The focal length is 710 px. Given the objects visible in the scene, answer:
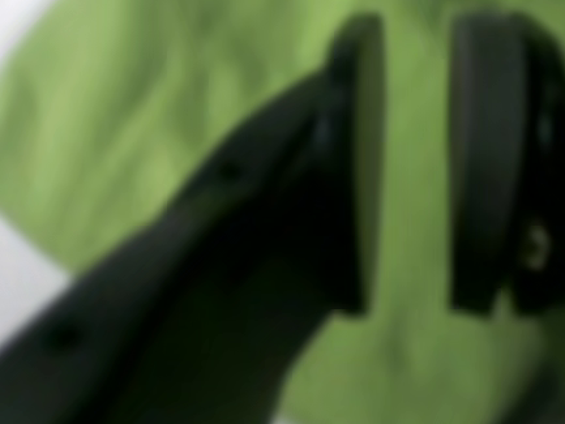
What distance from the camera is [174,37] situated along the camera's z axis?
0.565 feet

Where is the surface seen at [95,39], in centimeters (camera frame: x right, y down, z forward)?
(-4.4, -4.2, 17.9)

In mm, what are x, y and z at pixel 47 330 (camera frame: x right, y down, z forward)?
(-20, 10, 70)

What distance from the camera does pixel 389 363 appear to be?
0.161 meters

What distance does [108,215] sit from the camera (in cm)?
18.9

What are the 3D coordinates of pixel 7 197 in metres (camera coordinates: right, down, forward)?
(-0.068, -0.005, 0.200)

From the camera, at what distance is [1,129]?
0.197m

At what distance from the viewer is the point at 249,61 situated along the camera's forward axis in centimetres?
16.8

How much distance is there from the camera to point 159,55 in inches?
6.86

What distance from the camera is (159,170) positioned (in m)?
0.181

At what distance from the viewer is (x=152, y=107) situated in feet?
0.585

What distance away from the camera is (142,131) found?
181 millimetres
